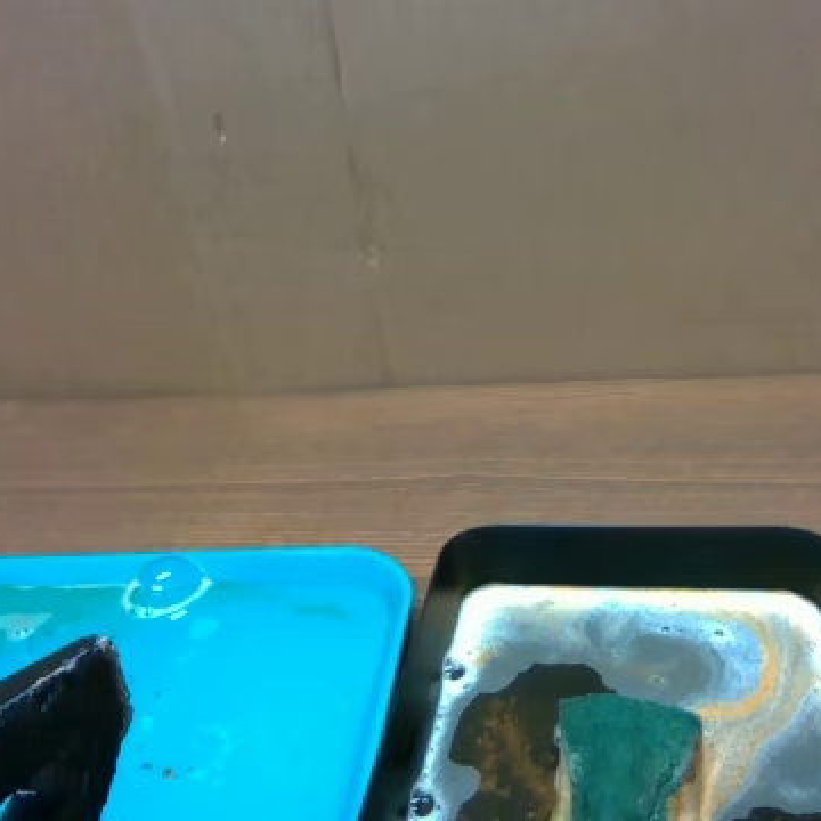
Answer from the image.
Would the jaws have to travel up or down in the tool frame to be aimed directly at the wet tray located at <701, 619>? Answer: down
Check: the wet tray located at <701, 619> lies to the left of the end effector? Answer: No
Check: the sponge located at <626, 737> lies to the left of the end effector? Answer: No
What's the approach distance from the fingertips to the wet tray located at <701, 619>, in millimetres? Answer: 204
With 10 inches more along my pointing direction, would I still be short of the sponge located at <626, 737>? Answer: No
